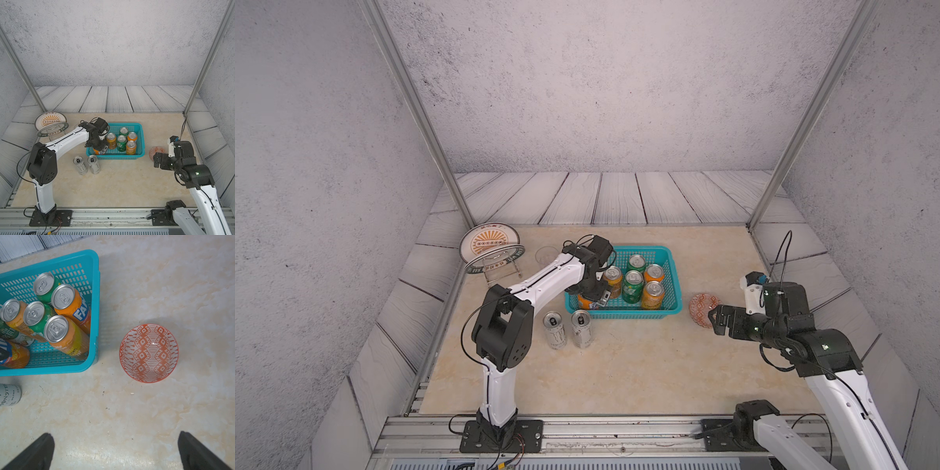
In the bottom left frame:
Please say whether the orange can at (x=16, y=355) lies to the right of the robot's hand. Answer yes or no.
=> no
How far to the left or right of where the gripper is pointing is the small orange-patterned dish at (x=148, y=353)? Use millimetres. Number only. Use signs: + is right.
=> +72
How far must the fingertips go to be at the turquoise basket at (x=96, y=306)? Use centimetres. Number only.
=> 21.9
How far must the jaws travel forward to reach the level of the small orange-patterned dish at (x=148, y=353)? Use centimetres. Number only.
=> 21.6
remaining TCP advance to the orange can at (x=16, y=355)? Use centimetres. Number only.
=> 24.9
